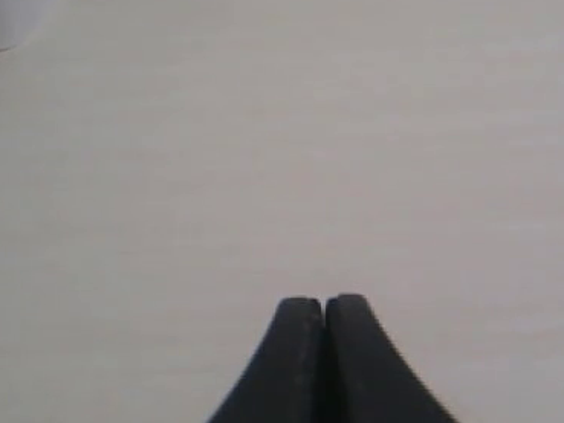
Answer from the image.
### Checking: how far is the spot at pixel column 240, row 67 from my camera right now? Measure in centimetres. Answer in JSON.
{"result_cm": 52.9}

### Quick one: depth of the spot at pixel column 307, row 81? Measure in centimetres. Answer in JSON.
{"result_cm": 50.7}

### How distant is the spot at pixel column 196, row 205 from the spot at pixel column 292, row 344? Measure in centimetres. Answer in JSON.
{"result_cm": 32.6}

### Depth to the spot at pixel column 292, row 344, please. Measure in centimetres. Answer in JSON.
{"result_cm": 10.0}

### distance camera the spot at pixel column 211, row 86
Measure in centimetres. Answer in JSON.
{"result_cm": 51.3}

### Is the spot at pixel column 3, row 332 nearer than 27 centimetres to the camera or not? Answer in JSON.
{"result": false}

